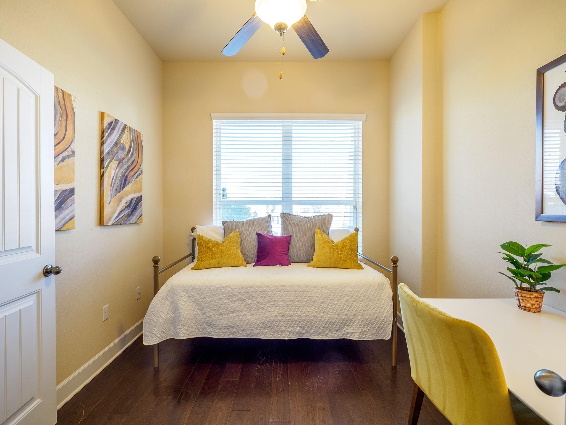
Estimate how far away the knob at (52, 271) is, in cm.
147.4
